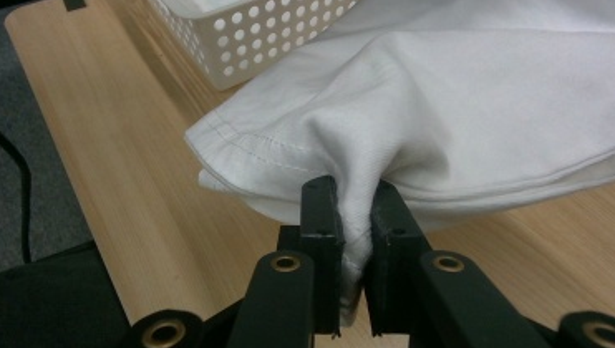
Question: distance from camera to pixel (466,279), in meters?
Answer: ~0.063 meters.

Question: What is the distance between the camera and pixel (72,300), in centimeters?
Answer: ~31.7 centimeters.

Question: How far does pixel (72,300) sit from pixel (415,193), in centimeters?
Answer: ~33.4 centimeters.

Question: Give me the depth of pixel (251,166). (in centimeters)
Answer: ~12.0 centimeters.

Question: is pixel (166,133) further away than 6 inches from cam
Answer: Yes.

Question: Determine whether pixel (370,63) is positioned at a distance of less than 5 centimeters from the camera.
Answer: No.

